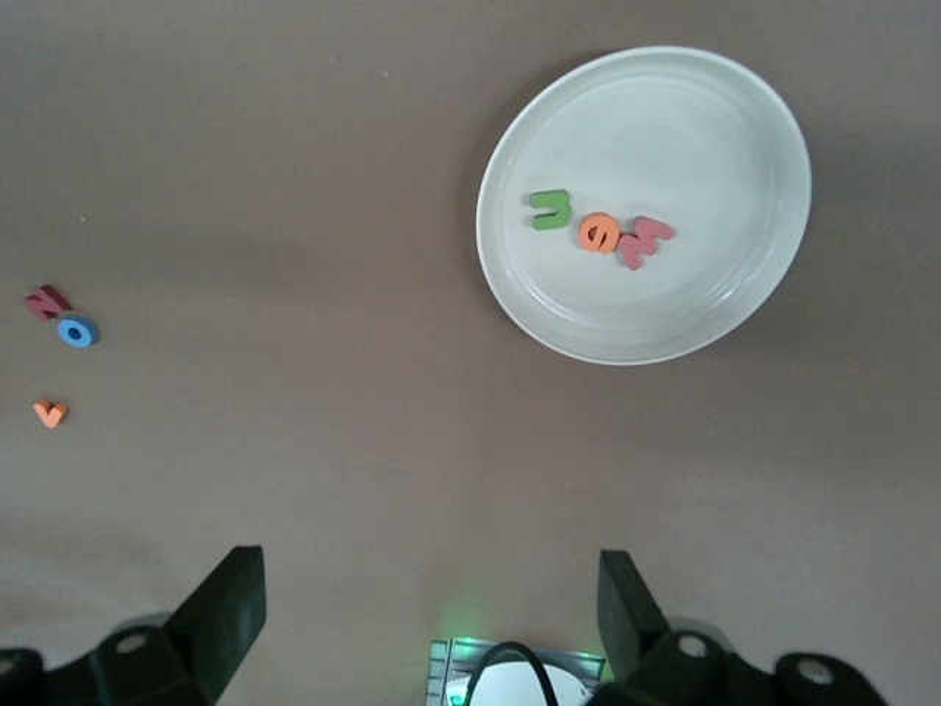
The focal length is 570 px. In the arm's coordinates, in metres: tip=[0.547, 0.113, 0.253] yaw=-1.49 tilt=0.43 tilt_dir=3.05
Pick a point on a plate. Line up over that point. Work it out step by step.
Plate: at (671, 136)
Where the gripper would land: (479, 261)
Offset right in the picture: about 0.113 m
Offset up in the picture: about 0.074 m
Picture right, in the arm's axes = (cos(yaw), sin(yaw)) = (cos(-1.49), sin(-1.49)) = (0.081, -0.997)
Picture up, in the arm's axes = (-sin(yaw), cos(yaw)) = (0.997, 0.081)
Move = offset right * picture right + offset up * picture up = 0.113 * (0.081, -0.997) + 0.074 * (0.997, 0.081) = (0.083, -0.107) m
New position = tip + move = (0.547, 0.113) + (0.083, -0.107) = (0.630, 0.006) m
Length of the move = sqrt(0.083^2 + (-0.107)^2) = 0.135 m
Lined up before the move (within 0.02 m)? 0.135 >= 0.02, so no
